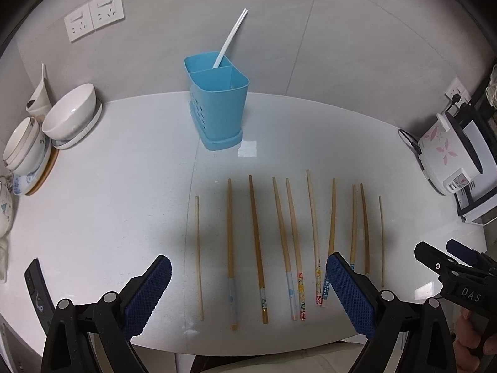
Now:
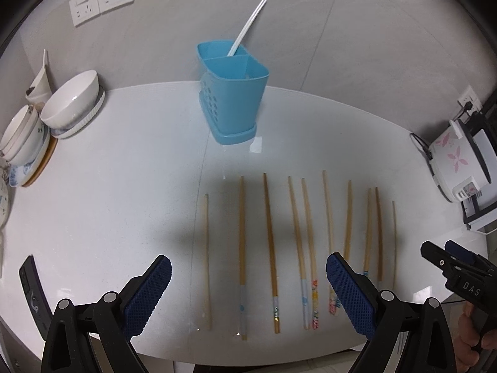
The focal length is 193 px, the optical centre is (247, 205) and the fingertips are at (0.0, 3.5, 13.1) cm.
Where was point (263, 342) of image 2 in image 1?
[252, 332]
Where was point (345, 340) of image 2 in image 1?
[335, 332]
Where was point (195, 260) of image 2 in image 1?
[188, 256]
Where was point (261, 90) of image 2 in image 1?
[243, 99]
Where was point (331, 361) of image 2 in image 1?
[322, 351]
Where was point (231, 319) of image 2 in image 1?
[221, 310]
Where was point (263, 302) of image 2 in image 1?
[252, 294]
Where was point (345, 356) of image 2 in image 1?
[336, 347]
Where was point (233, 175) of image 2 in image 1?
[221, 178]
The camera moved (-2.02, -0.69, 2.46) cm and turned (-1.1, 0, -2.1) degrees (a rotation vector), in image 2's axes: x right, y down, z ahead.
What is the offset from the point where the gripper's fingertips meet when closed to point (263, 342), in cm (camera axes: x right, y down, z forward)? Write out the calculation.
In image 1: (252, 332)
Lens distortion: too large to triangulate
Estimated depth ≈ 21.3 cm
Right of the camera ≈ 2.1 cm
Down from the camera ≈ 18.5 cm
From the fingertips = (right, down, depth) − fingertips = (2.1, 18.5, 21.3) − (0.0, 3.5, 13.1) = (2.1, 15.0, 8.2) cm
Between the fingers? no
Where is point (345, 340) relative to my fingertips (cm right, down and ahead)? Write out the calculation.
In image 1: (335, 332)
Lens distortion: too large to triangulate
Estimated depth ≈ 21.9 cm
Right of the camera ≈ 15.5 cm
Down from the camera ≈ 21.3 cm
From the fingertips = (right, down, depth) − fingertips = (15.5, 21.3, 21.9) − (0.0, 3.5, 13.1) = (15.5, 17.8, 8.8) cm
Between the fingers? no
